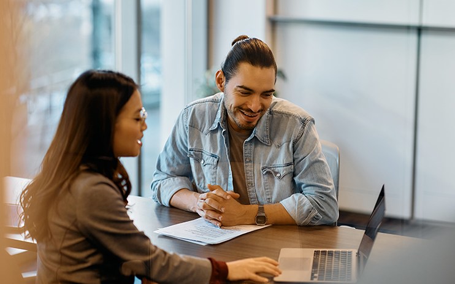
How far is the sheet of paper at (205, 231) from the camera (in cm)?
387.6
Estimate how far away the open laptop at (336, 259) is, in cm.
356.5
